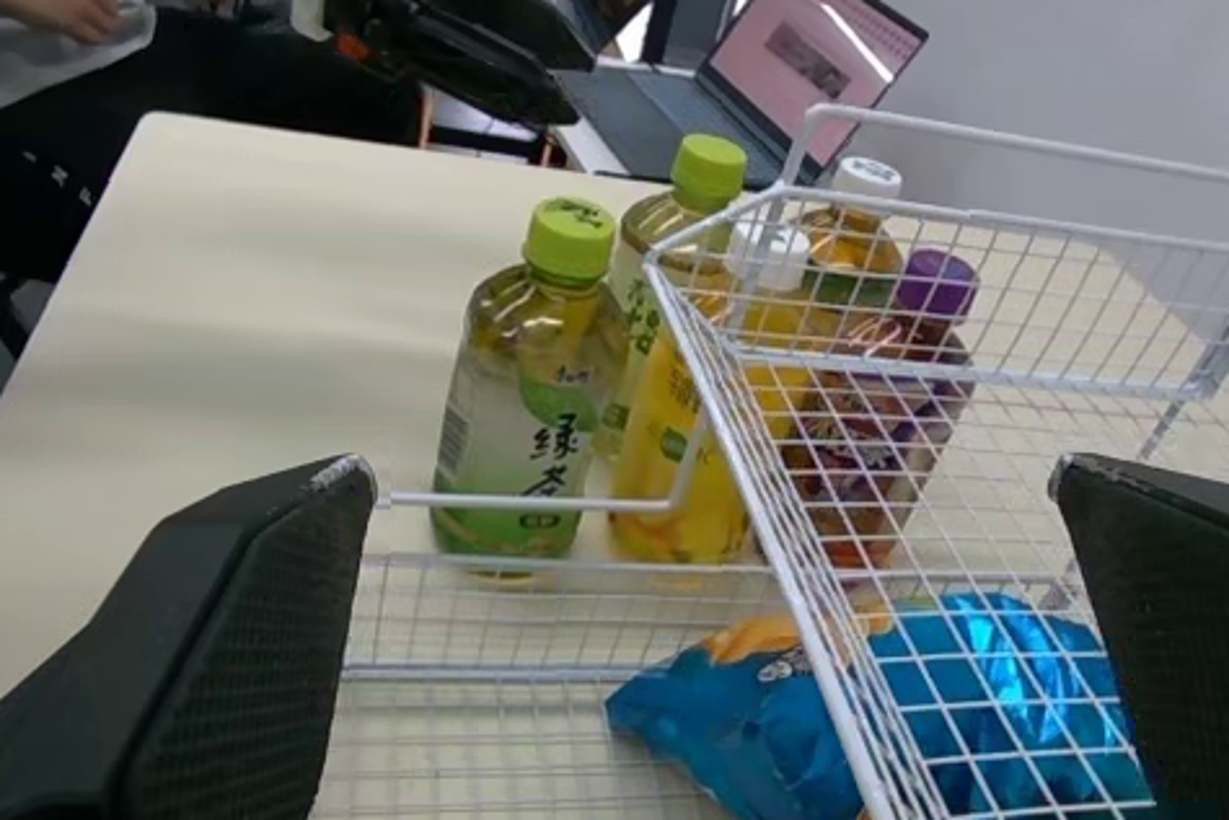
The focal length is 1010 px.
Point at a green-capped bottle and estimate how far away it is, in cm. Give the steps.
Pixel: (544, 347)
Edge pixels: (497, 556), (576, 200)
Size in the image = √((576 - 497)² + (556 - 200)²) = 365 px
Physical size ≈ 13.7 cm
Depth = focal length · physical size / size in the image = 1010 · 13.7 / 365 = 37.9 cm
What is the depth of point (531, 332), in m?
0.35
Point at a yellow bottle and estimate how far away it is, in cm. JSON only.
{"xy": [705, 531], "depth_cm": 39.8}
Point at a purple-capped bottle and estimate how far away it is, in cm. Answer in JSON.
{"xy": [873, 433], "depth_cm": 38.1}
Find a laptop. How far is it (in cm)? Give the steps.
Pixel: (813, 40)
Edge pixels: (617, 156), (883, 6)
Size in the image = √((883 - 617)² + (156 - 6)²) = 305 px
Physical size ≈ 35.4 cm
Depth = focal length · physical size / size in the image = 1010 · 35.4 / 305 = 117.2 cm
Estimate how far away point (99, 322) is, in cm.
46.8
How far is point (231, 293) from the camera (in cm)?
51.2
